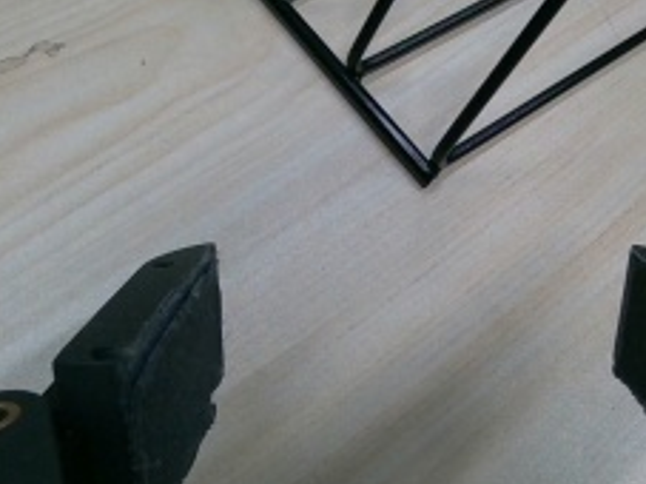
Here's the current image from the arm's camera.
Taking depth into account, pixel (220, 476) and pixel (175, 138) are 7.8 cm apart.
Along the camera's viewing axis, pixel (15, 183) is 14.3 cm out.
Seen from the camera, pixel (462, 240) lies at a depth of 14.3 cm.
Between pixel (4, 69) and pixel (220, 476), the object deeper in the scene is pixel (4, 69).
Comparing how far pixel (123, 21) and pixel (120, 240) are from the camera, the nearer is pixel (120, 240).
